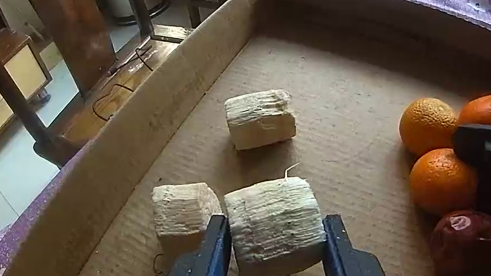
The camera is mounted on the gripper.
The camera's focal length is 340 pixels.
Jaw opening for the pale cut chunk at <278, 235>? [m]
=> 0.030 m
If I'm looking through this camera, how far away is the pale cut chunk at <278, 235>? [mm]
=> 106 mm
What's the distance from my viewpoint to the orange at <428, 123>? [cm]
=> 15.7 cm
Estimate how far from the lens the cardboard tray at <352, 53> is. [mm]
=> 229 mm
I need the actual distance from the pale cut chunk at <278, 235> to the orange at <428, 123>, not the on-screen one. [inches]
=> 3.9 in
